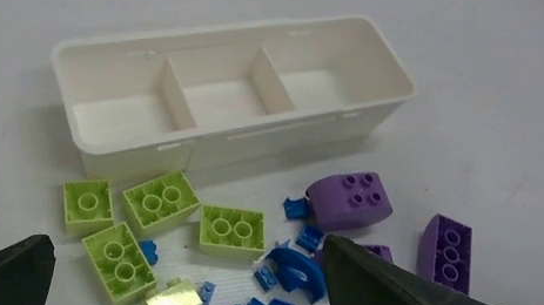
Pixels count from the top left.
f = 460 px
(1) So how long's the lime-green rectangular plastic brick near column 121, row 265?
1. 2 inches
2. 3 inches
3. 5 inches
Solution: 1
(2) How about the lime-green lego near column 230, row 232, does it exceed 3 inches across?
1. Yes
2. No
Solution: 2
(3) Of the white container tray near column 163, row 101 and the lime-green lego near column 230, row 232, which one is farther from the camera?
1. the white container tray
2. the lime-green lego
Solution: 1
